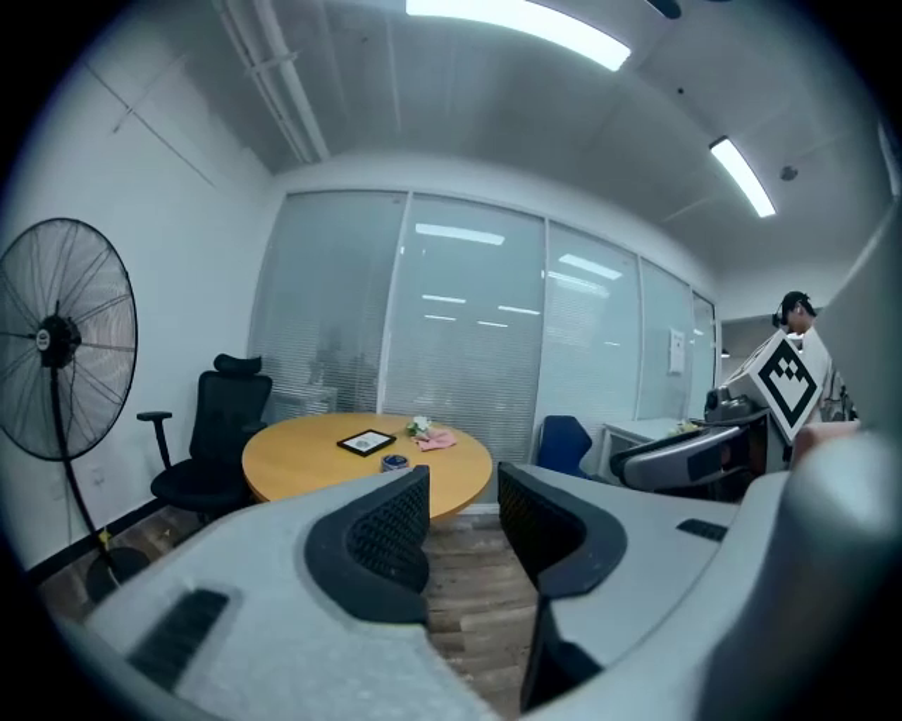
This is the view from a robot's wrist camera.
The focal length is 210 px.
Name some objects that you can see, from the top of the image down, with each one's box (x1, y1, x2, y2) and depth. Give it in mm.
blue chair: [537, 415, 592, 479], 1326 mm
white desk: [598, 418, 682, 486], 1341 mm
black framed picture: [337, 430, 396, 456], 792 mm
pink cloth: [414, 430, 457, 451], 926 mm
blue tape roll: [382, 455, 409, 472], 624 mm

